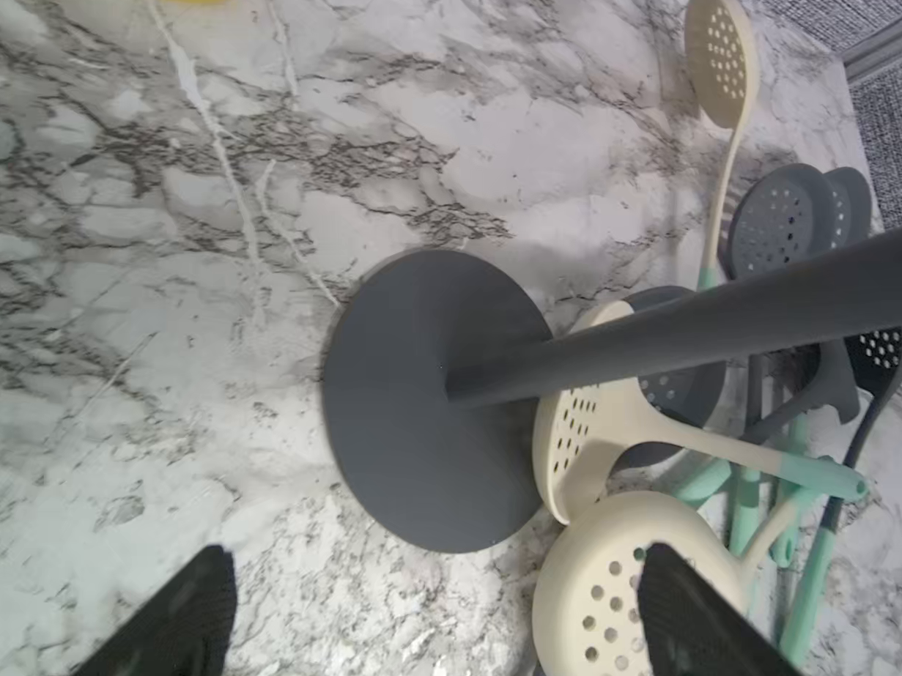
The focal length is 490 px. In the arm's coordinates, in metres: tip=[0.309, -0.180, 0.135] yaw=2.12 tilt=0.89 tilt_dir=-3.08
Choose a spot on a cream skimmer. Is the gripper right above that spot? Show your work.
Cream skimmer: pixel (585, 593)
Going straight down, the gripper lands at: (276, 502)
Error right in the picture ≈ 0.127 m
Error up in the picture ≈ -0.038 m
Picture right, in the arm's axes = (cos(yaw), sin(yaw)) = (cos(2.12), sin(2.12)) = (-0.522, 0.853)
Picture up, in the arm's axes = (-sin(yaw), cos(yaw)) = (-0.853, -0.522)
Move = error right * picture right + error up * picture up = 0.127 * (-0.522, 0.853) + (-0.038) * (-0.853, -0.522) = (-0.034, 0.128) m
Target = tip + move = (0.309, -0.180) + (-0.034, 0.128) = (0.275, -0.052) m
Length of the move = sqrt((-0.034)^2 + 0.128^2) = 0.132 m
Lined up (within 0.02 m)? 0.132 >= 0.02, so no
